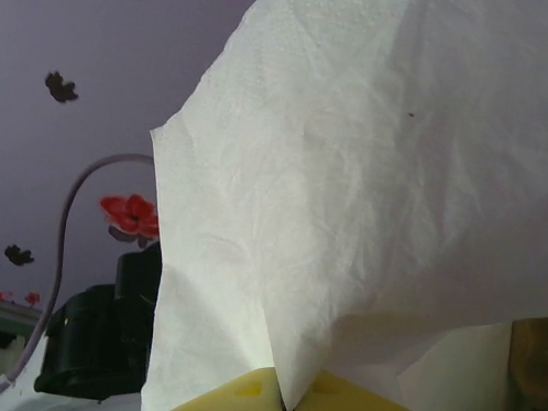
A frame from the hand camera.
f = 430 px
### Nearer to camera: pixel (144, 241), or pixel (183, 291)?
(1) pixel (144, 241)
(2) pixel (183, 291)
(2)

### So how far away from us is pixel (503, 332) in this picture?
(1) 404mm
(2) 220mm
(1)

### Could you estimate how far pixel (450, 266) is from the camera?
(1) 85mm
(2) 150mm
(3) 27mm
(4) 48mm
(1)

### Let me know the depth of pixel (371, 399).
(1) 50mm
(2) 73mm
(2)

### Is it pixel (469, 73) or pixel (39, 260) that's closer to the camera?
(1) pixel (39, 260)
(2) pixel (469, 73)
(2)

